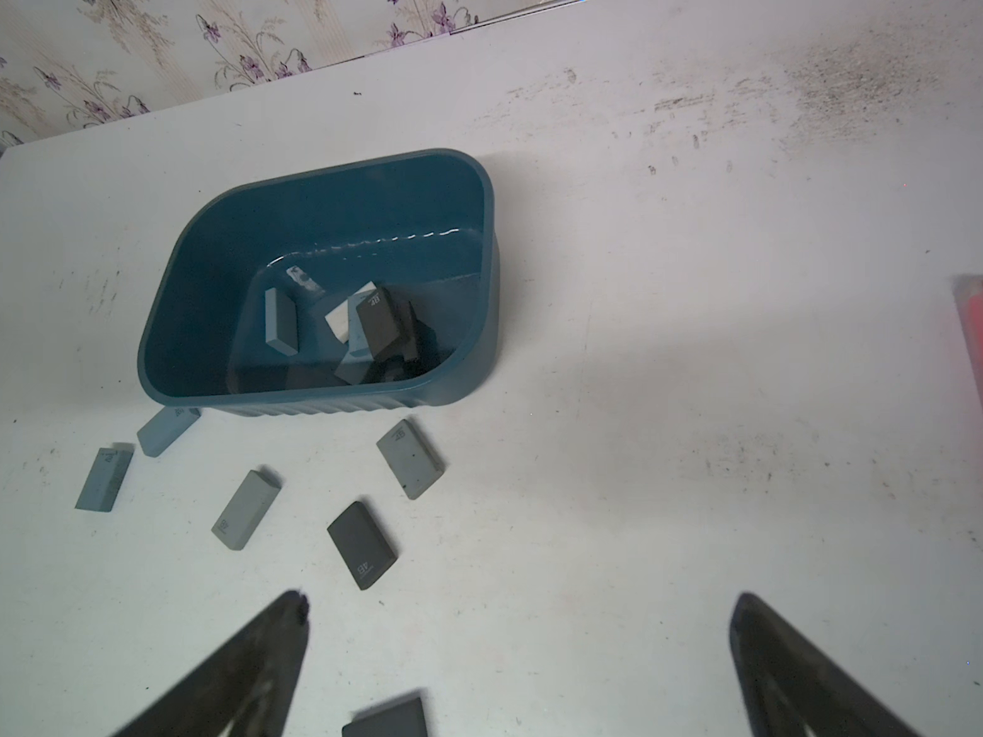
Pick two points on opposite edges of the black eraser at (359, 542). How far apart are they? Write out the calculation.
True span ≈ 4.5 cm
Endpoints: (342, 512), (380, 576)
Apparent span = √((380 - 342)² + (576 - 512)²) = 74 px
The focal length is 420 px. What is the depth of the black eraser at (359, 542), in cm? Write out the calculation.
Depth = focal length · true span / apparent span = 420 · 4.5 / 74 = 25.5 cm
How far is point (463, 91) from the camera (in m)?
0.410
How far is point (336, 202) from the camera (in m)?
0.328
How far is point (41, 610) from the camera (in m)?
0.310
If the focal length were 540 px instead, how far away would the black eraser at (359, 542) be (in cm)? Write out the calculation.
Depth = focal length · true span / apparent span = 540 · 4.5 / 74 = 32.8 cm
